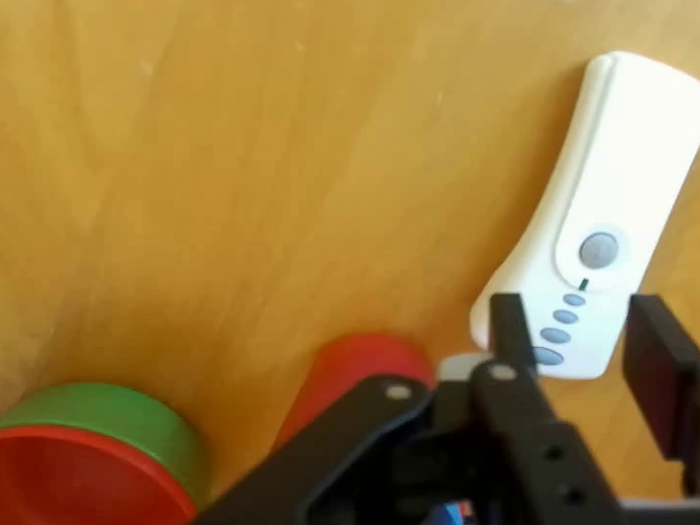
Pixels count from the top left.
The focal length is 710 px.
depth reading for the point at (x=416, y=495) (cm): 12
more remote of the point at (x=375, y=35) and the point at (x=355, y=463): point at (x=375, y=35)
the point at (x=78, y=505) or the point at (x=639, y=211) nearer camera: point at (x=639, y=211)
